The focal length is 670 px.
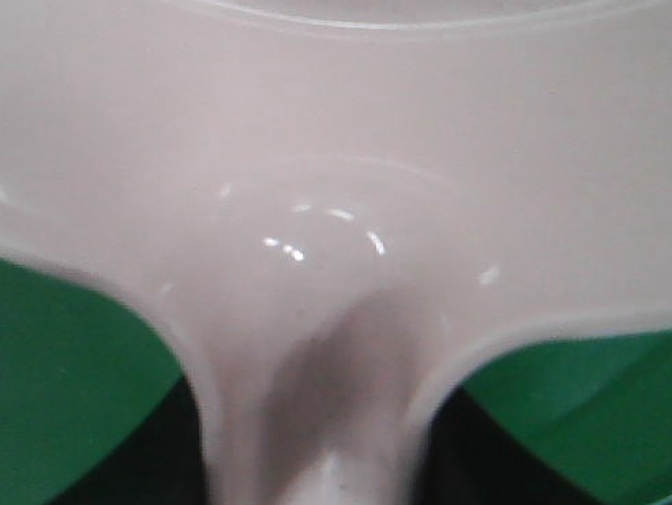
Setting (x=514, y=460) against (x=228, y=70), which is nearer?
(x=514, y=460)

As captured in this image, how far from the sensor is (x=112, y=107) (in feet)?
0.37

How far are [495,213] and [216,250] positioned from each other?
0.05 metres

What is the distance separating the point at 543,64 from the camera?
4.64 inches

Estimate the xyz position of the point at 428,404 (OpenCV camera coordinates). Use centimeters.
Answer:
(1.3, 2.1, 9.7)

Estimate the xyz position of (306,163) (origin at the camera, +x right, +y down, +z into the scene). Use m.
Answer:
(-0.005, -0.016, 0.117)

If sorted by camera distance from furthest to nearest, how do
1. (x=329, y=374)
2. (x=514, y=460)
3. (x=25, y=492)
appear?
(x=25, y=492) → (x=329, y=374) → (x=514, y=460)

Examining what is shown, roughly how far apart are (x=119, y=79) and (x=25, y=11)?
0.061 ft

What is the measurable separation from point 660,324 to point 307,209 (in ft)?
0.27

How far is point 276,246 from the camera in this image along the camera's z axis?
113 mm

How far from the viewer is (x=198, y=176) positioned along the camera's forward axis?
114mm

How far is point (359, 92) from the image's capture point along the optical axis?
0.12 meters

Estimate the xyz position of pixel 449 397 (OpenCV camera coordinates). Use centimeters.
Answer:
(1.6, 2.0, 9.7)

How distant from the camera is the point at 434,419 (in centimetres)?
9.3

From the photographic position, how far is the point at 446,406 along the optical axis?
94mm

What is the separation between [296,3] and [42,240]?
0.06 meters

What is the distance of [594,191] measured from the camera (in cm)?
10.8

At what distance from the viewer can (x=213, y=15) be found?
123 millimetres

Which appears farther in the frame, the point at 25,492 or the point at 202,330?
the point at 25,492

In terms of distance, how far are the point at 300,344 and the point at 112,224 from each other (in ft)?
0.12

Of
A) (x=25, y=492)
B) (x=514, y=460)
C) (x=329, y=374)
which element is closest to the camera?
(x=514, y=460)
